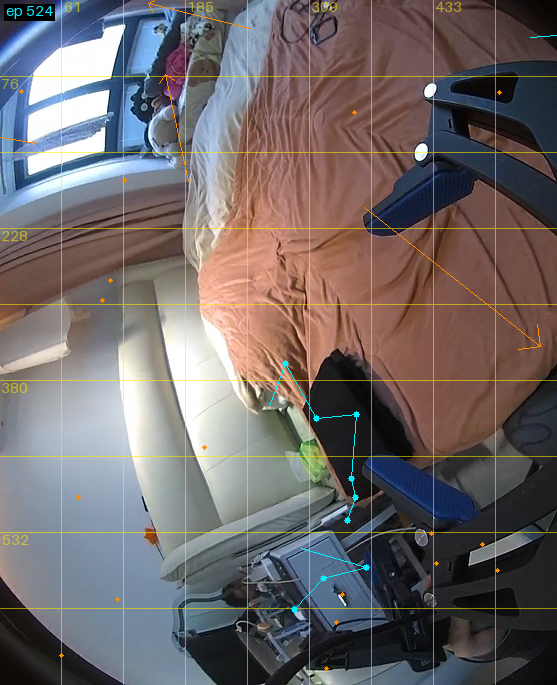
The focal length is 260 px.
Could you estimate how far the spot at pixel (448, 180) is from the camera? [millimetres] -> The depth is 66 mm.
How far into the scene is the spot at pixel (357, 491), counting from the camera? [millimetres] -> 491 mm or so.
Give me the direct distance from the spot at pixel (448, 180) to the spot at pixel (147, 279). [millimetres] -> 1506 mm or so.
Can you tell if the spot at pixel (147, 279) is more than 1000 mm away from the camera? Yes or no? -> Yes.
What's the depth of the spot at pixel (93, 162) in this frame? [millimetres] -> Its depth is about 968 mm.
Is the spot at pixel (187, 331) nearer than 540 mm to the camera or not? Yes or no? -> No.
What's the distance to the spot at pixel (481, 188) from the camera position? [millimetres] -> The depth is 215 mm.
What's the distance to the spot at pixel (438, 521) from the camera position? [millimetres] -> 65 mm or so.
